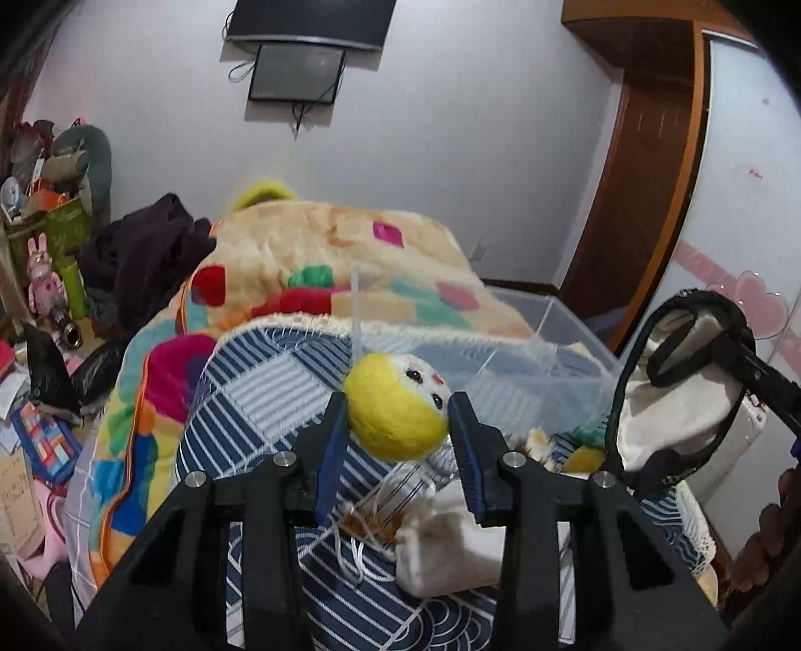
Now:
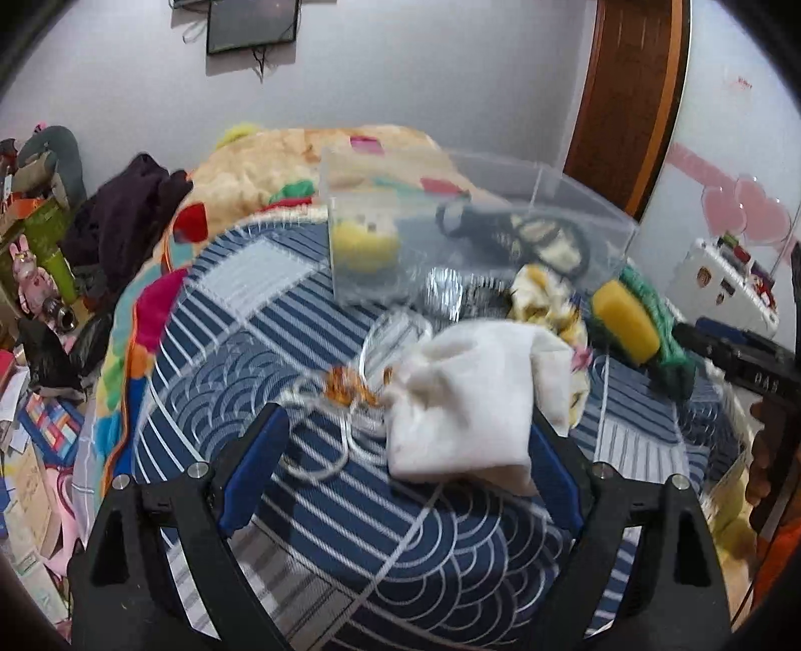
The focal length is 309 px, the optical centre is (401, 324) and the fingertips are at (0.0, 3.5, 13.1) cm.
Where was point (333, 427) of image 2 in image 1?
[347, 552]
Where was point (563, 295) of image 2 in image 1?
[549, 453]
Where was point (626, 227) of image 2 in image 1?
[602, 378]
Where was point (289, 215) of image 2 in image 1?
[311, 321]
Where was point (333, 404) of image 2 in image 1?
[348, 533]
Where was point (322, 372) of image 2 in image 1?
[339, 504]
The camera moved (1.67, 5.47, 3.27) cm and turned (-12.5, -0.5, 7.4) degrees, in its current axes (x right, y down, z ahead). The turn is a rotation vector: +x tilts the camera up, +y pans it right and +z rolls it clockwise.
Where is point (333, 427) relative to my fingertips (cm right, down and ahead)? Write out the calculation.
Match in image 1: (347, 552)
Lens distortion: noticeable, but triangulation still works here
With the camera's turn undone = (347, 552) rotated by (12.5, 0.5, -7.4) degrees = (378, 465)
Disparity in x = 378 − 333 = 45 px
Pixels from centre = 378 − 401 = -23 px
Depth = (focal length × move right − pixels from centre × move ahead) ÷ disparity = (309 × 1.67 − (-23) × 3.27) ÷ 45 = (516.03 − (-75.21)) ÷ 45 = 591.24 ÷ 45 = 13.1 cm
Right of the camera ≈ -3.1 cm
Down from the camera ≈ 4.6 cm
From the fingertips = (right, down, depth) − fingertips = (-3.1, 4.6, 13.1) − (0.0, 3.5, 13.1) = (-3.1, 1.1, 0.0) cm
If I closed now, would that point be between the fingertips? maybe
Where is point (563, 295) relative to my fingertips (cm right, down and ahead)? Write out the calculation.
Match in image 1: (549, 453)
Lens distortion: too large to triangulate
Depth by eye ≈ 15.7 cm
Right of the camera ≈ 9.2 cm
Down from the camera ≈ -1.6 cm
From the fingertips = (right, down, depth) − fingertips = (9.2, -1.6, 15.7) − (0.0, 3.5, 13.1) = (9.2, -5.1, 2.6) cm
If I closed now, would that point be between the fingertips? no
